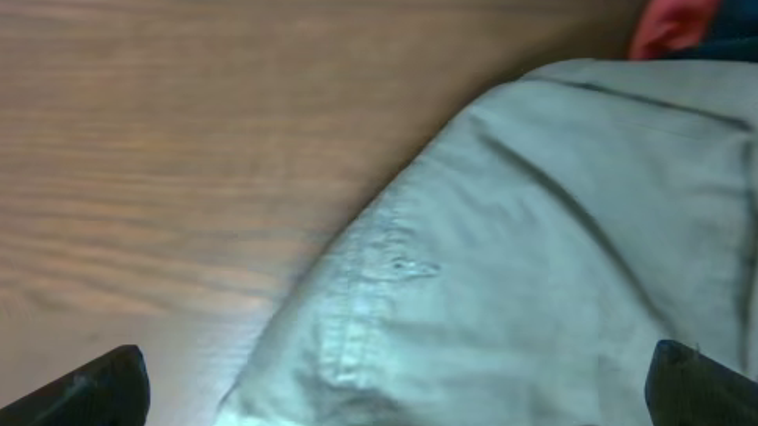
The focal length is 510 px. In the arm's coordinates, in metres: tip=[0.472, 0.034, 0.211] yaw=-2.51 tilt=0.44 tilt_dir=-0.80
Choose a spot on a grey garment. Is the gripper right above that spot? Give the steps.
Grey garment: pixel (642, 202)
Spot straight below the gripper: (416, 269)
Gap right in the picture ≈ 0.110 m
Gap up in the picture ≈ 0.036 m
Picture right, in the arm's axes = (cos(yaw), sin(yaw)) = (cos(-2.51), sin(-2.51)) = (-0.807, -0.590)
Picture up, in the arm's axes = (-sin(yaw), cos(yaw)) = (0.590, -0.807)
Move = gap right × picture right + gap up × picture up = 0.110 × (-0.807, -0.590) + 0.036 × (0.590, -0.807) = (-0.068, -0.094) m
Goal = tip + move = (0.472, 0.034) + (-0.068, -0.094) = (0.404, -0.060) m
Distance to move = √((-0.068)² + (-0.094)²) = 0.116 m
Lined up (within 0.02 m)? 0.116 ≥ 0.02, so no
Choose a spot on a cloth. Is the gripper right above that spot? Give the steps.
Cloth: pixel (682, 8)
Spot straight below the gripper: (416, 269)
Gap right in the picture ≈ 0.145 m
Gap up in the picture ≈ 0.142 m
Picture right, in the arm's axes = (cos(yaw), sin(yaw)) = (cos(-2.51), sin(-2.51)) = (-0.807, -0.590)
Picture up, in the arm's axes = (-sin(yaw), cos(yaw)) = (0.590, -0.807)
Move = gap right × picture right + gap up × picture up = 0.145 × (-0.807, -0.590) + 0.142 × (0.590, -0.807) = (-0.033, -0.200) m
Goal = tip + move = (0.472, 0.034) + (-0.033, -0.200) = (0.439, -0.166) m
Distance to move = √((-0.033)² + (-0.200)²) = 0.203 m
Lined up (within 0.02 m)? 0.203 ≥ 0.02, so no
